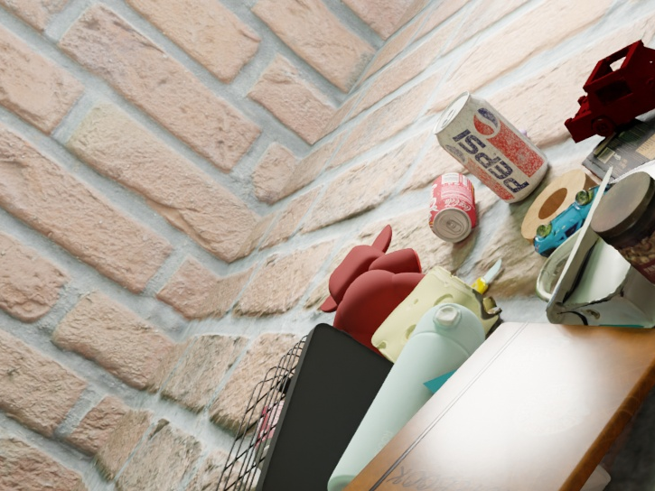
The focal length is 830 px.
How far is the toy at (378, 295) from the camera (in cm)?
106.6
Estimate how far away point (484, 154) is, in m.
0.989
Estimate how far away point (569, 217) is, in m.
0.794
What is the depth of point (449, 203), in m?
1.098
